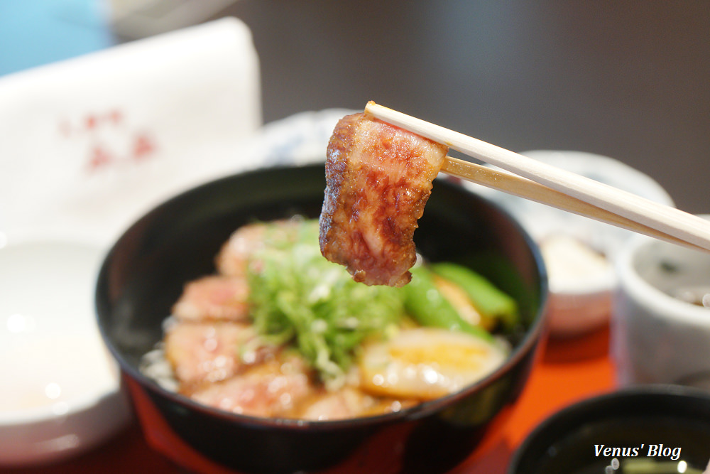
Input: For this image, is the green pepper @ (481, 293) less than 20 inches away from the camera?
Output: Yes.
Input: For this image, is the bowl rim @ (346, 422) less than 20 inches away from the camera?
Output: Yes.
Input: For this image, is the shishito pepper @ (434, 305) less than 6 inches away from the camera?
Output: No.
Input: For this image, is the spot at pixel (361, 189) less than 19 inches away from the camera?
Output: Yes.
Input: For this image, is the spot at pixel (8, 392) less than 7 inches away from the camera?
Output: No.
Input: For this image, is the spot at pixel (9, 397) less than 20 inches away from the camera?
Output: Yes.
